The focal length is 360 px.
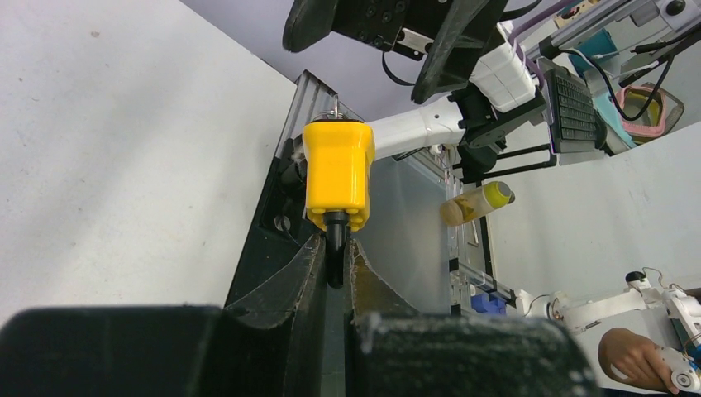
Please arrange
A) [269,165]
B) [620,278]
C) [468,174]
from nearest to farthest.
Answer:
1. [269,165]
2. [468,174]
3. [620,278]

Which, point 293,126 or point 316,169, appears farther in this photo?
point 293,126

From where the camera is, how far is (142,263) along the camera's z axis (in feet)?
1.47

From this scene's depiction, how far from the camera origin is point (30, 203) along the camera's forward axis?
39.9cm

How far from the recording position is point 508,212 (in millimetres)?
2633

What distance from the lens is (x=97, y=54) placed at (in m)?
0.51

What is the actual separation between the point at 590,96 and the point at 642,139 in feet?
6.01

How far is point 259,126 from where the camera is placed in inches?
26.06

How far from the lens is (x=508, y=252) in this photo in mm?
2507

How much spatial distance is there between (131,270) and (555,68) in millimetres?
724

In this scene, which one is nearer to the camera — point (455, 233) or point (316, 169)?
point (316, 169)

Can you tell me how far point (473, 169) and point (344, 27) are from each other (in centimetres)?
167.0

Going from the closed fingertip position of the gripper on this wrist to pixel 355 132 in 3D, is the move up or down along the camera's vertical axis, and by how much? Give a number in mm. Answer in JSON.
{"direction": "up", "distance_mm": 43}

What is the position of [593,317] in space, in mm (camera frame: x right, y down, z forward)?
(591, 276, 855)

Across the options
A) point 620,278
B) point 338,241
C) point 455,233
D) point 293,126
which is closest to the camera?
point 338,241

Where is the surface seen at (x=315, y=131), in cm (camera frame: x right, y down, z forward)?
(-1.3, -2.8, 13.8)

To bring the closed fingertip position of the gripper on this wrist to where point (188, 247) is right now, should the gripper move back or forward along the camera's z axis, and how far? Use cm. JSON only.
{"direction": "forward", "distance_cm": 34.4}

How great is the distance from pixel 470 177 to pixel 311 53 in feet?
4.21

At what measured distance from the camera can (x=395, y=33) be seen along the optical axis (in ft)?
0.71

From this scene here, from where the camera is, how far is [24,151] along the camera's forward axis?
1.355ft

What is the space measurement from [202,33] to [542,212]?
241.1 centimetres

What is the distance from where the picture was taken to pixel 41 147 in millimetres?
425

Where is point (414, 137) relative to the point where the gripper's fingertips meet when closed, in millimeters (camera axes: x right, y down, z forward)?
(103, -113, 380)

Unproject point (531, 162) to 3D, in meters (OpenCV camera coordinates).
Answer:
(0.926, -0.204, 1.798)

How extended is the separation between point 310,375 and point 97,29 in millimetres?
650

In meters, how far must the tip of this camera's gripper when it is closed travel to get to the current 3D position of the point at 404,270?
0.66

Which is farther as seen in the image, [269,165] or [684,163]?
[684,163]
